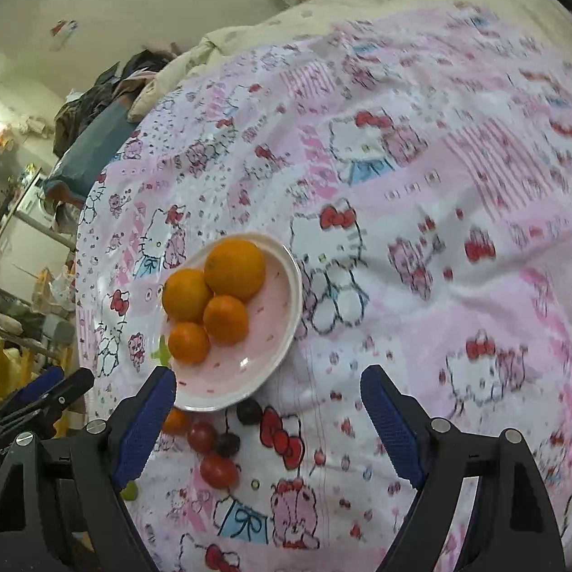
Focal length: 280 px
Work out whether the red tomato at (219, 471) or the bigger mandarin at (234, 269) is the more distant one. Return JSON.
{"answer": "bigger mandarin"}
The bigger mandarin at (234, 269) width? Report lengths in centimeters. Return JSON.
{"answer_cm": 6}
